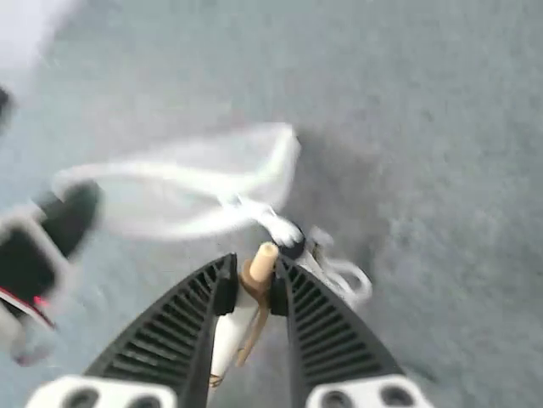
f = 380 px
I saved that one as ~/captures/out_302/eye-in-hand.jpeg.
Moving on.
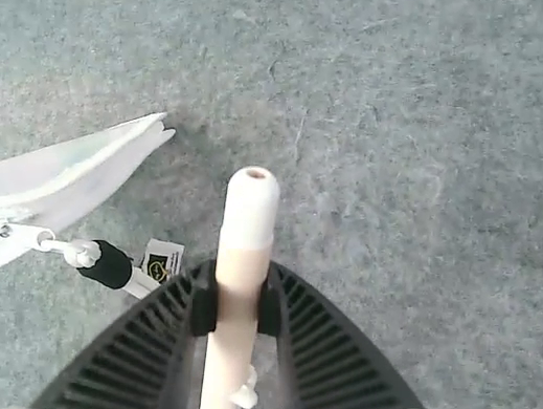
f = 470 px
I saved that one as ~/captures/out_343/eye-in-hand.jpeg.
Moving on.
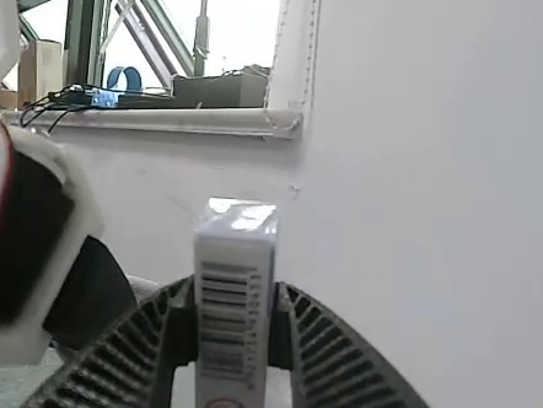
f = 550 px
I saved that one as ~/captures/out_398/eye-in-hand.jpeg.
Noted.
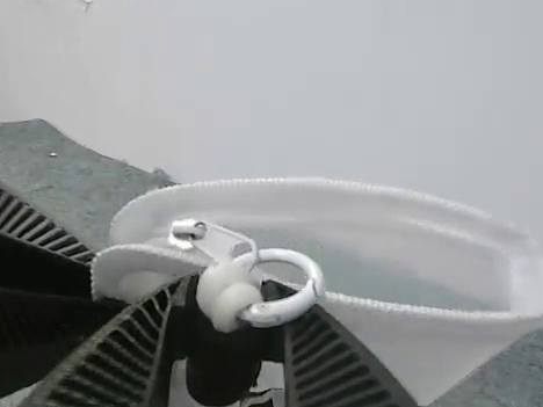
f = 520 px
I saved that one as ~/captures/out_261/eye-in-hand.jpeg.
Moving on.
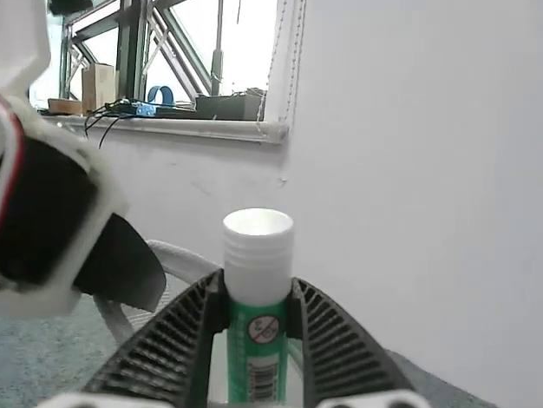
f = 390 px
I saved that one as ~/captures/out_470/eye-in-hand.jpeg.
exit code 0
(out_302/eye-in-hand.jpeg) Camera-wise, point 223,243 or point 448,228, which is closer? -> point 448,228
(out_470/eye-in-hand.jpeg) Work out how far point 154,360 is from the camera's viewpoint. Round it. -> approx. 9cm
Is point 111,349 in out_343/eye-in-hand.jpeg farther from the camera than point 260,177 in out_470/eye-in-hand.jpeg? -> no
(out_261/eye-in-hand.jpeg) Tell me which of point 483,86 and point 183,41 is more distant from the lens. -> point 183,41
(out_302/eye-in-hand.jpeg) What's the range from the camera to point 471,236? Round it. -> approx. 30cm
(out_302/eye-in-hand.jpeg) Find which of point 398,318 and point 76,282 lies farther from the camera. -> point 76,282
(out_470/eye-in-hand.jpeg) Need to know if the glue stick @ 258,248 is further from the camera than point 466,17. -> no
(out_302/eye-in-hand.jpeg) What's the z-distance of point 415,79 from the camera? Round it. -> approx. 38cm
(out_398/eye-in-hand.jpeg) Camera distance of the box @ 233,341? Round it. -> approx. 13cm
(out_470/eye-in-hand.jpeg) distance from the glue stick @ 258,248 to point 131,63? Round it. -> approx. 131cm
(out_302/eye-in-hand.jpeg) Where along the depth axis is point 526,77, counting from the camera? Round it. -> approx. 34cm
